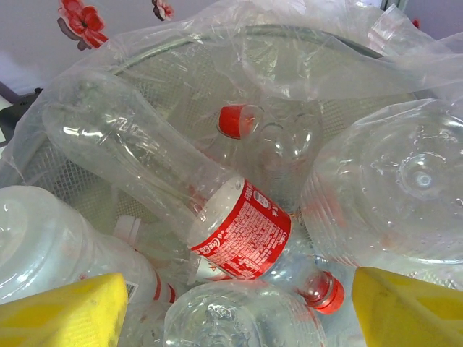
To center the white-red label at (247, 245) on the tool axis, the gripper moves 0.006 m to the right and 0.040 m down.
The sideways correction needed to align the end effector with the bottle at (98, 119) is 0.087 m to the left.
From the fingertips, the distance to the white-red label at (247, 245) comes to 0.081 m.
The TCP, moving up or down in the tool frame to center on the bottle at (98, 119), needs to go 0.029 m up.
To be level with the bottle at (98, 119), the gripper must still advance 0.106 m.
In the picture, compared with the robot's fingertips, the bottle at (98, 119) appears higher.
